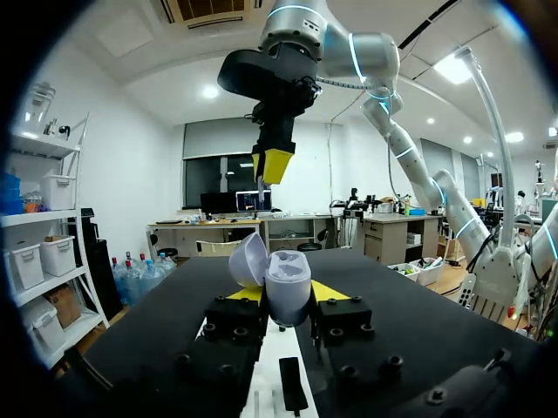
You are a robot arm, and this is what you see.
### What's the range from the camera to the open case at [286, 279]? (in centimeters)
9.2 cm

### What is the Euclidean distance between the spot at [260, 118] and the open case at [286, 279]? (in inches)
8.4 in

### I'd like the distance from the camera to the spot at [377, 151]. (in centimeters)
287.9 cm

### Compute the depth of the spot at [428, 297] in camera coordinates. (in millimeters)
277 mm

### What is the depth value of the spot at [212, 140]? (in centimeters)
277.8 cm

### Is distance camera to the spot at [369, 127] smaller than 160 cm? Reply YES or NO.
NO

